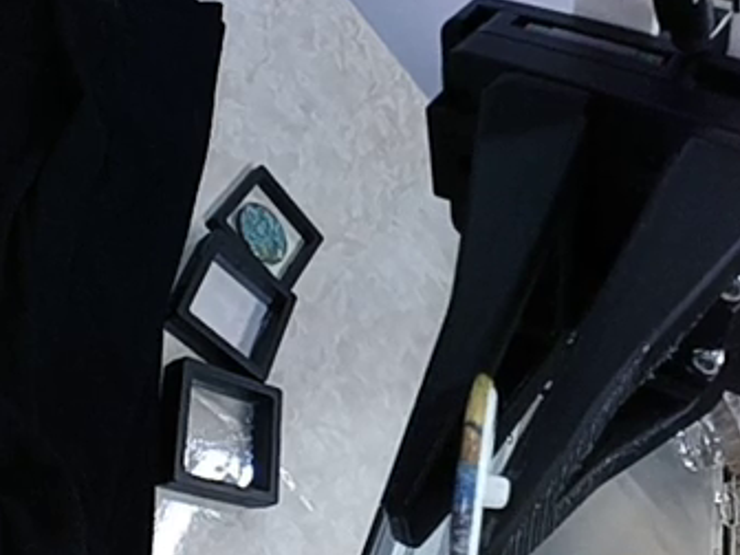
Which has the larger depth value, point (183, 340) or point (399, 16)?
point (399, 16)
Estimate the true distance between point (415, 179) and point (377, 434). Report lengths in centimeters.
25.0
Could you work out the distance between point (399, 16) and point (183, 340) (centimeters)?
45.0
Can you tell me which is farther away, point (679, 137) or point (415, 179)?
point (415, 179)
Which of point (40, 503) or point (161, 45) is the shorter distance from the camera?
point (40, 503)
